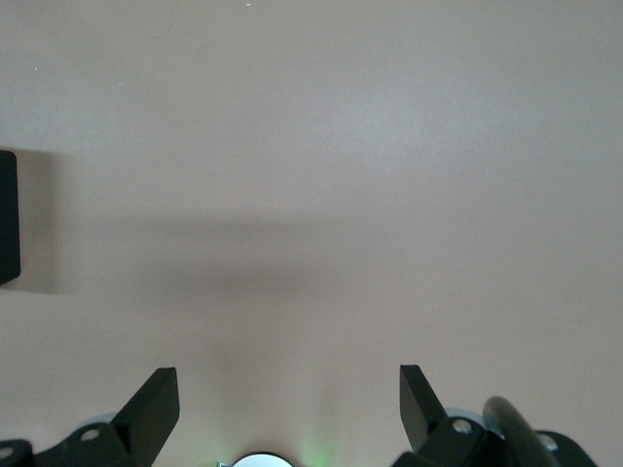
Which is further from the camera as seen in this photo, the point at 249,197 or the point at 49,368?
the point at 49,368

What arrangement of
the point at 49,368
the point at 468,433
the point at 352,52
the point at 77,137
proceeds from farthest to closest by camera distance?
the point at 49,368 > the point at 77,137 > the point at 352,52 > the point at 468,433

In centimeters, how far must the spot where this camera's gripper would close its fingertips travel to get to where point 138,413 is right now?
6.5

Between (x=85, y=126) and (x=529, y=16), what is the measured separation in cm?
72.5

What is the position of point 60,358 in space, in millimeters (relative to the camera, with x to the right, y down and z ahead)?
(-476, 233, 702)

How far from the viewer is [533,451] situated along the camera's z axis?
9.3 centimetres

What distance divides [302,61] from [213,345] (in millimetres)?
511

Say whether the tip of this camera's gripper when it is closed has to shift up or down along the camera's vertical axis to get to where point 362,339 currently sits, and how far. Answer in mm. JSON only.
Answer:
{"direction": "down", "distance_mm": 126}

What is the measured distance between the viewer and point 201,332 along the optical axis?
0.68 meters

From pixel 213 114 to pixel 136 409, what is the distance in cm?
56.3

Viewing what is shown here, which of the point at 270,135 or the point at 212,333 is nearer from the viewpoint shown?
the point at 270,135

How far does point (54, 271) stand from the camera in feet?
2.20

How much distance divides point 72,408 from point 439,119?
2.801 feet

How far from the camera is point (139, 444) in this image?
11.8 cm

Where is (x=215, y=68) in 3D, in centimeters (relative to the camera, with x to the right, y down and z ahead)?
(-15.7, -26.5, 59.7)

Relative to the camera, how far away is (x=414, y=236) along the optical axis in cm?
63.4

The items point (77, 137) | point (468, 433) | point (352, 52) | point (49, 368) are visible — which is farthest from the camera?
point (49, 368)

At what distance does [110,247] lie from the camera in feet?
2.16

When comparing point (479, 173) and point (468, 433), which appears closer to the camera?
point (468, 433)

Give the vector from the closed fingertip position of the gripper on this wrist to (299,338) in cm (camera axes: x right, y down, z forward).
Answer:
(-1.5, 12.5, 51.1)

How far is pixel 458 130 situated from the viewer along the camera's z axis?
1.969 feet

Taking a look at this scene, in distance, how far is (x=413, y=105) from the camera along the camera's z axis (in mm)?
596

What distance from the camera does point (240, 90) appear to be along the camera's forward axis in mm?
602

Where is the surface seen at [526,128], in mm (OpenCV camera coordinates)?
(338, -169, 595)

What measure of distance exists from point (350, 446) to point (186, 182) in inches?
22.55

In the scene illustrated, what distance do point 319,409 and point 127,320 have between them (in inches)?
15.38

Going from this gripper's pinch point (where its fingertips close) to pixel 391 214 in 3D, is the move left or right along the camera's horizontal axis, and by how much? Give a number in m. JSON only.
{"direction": "right", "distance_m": 0.140}
